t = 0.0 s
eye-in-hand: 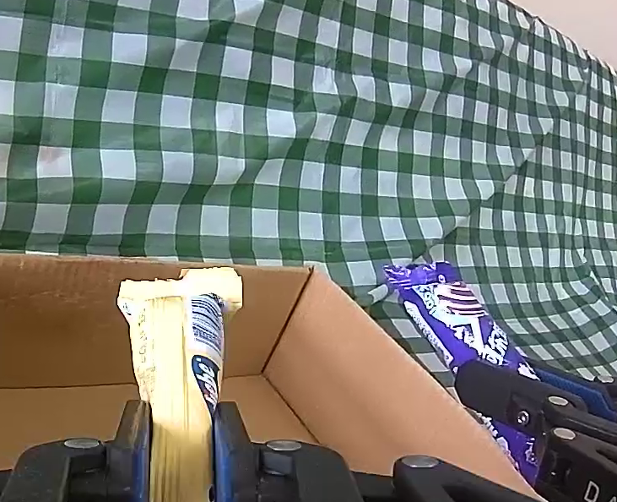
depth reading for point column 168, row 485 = 5 inches
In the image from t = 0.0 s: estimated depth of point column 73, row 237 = 22 inches
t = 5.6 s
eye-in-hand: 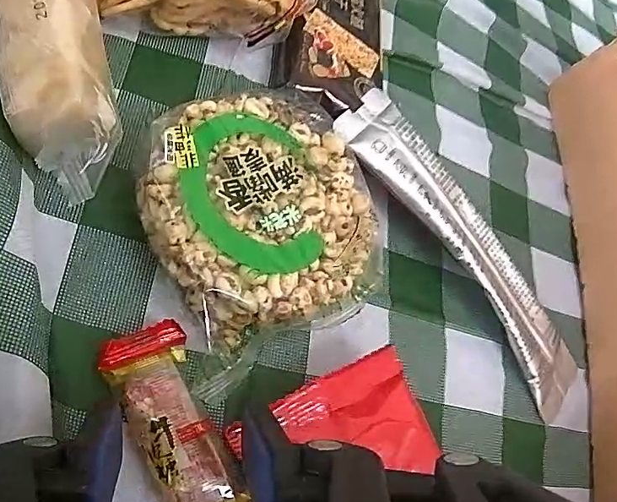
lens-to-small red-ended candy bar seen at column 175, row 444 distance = 7 inches
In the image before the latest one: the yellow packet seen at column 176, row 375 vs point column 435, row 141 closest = the yellow packet seen at column 176, row 375
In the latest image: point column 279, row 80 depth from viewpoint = 10 inches
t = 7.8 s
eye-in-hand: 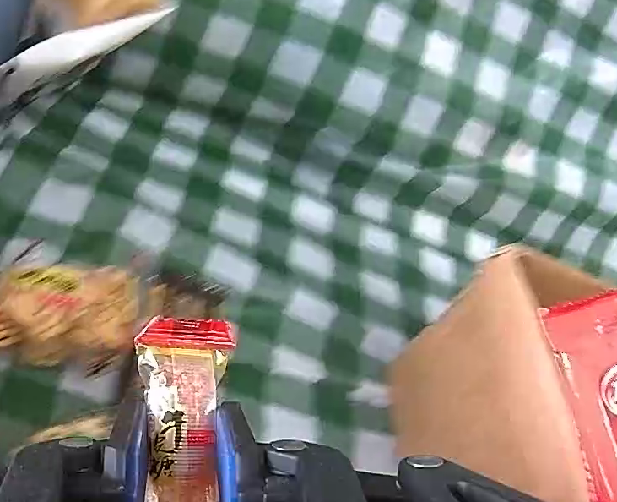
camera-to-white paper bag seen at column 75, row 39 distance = 14 inches
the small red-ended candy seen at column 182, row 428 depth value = 6 inches
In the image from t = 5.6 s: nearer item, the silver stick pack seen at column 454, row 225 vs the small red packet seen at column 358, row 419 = the small red packet
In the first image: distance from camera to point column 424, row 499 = 3 inches
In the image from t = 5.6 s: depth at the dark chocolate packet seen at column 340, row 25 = 11 inches
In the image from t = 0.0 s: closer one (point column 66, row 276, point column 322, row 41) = point column 66, row 276
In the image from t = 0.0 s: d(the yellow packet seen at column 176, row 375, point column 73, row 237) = 18 inches
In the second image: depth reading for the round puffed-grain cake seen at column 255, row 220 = 8 inches
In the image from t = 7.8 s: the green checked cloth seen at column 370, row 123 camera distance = 21 inches
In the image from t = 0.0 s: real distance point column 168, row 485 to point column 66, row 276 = 10 inches
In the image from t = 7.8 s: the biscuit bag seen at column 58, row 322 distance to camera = 11 inches
